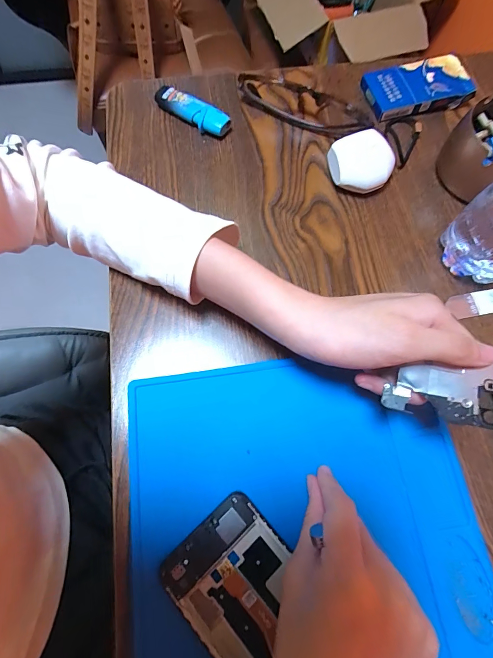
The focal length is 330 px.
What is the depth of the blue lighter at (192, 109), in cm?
33.3
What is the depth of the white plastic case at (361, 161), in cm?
30.5
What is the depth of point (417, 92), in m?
0.333
